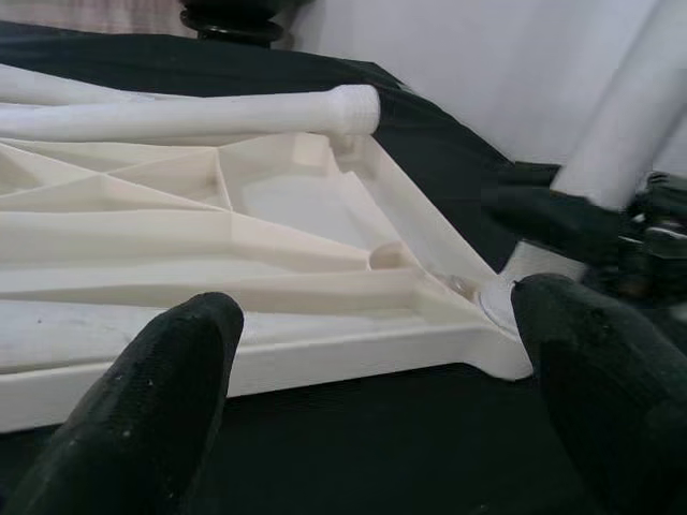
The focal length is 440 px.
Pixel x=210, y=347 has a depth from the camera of 8 cm.
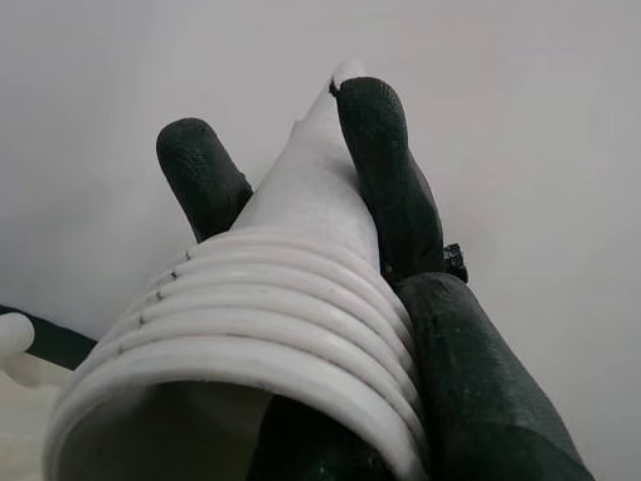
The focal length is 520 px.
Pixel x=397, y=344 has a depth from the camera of 6 cm.
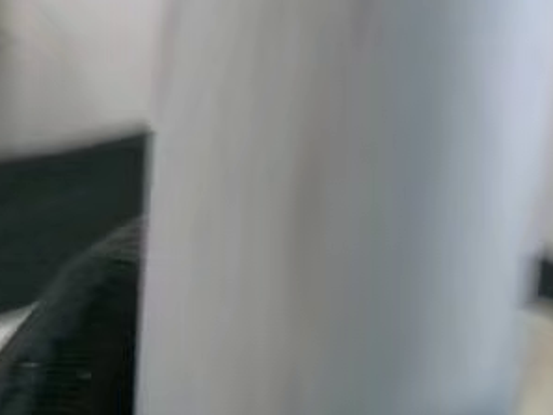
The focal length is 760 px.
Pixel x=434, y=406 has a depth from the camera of 6 cm.
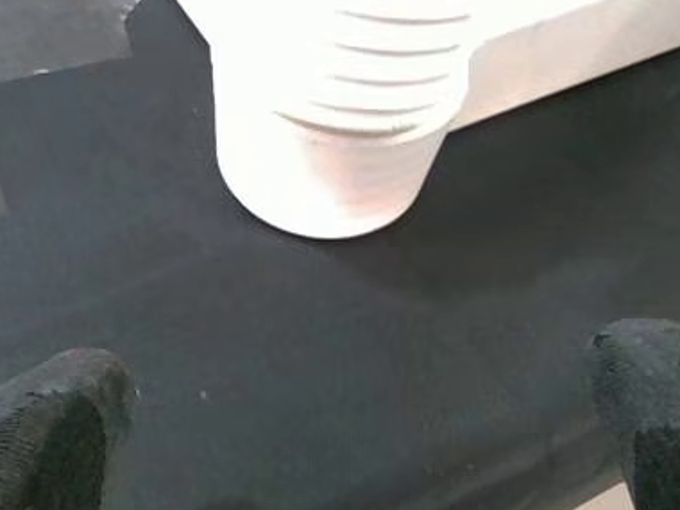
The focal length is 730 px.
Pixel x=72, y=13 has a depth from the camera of 25 cm.
